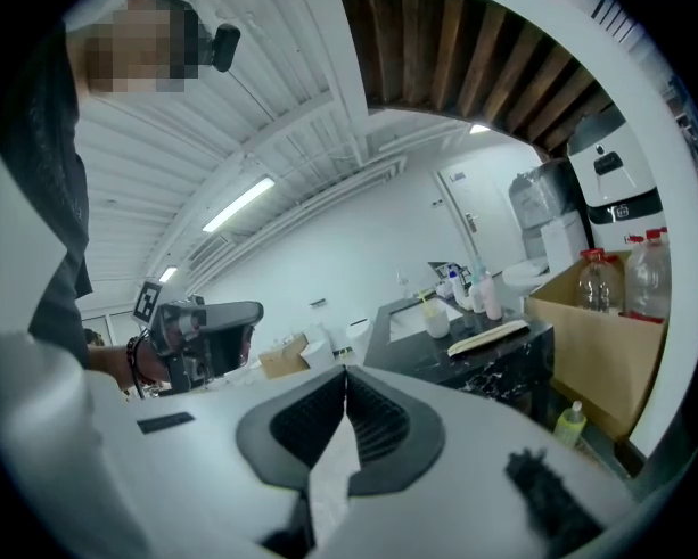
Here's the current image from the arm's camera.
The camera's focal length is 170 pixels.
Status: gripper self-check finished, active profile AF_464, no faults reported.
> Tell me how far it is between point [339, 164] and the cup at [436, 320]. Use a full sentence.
Between point [339, 164] and the cup at [436, 320], the distance is 9.1 feet.
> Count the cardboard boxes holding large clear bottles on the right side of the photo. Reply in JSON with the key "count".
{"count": 1}
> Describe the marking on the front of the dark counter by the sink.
white marble-like veins
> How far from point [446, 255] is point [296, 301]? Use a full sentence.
The estimated distance from point [446, 255] to point [296, 301] is 9.1 feet.
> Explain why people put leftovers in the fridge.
The cold slows the growth of germs, so the food stays safe to eat for longer.
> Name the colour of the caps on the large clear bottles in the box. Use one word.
Red
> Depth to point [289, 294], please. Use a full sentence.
From the lens, point [289, 294] is about 10.3 feet away.
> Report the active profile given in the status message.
AF_464
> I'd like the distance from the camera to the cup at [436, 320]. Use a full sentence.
From where the picture was taken, the cup at [436, 320] is about 1.5 feet away.
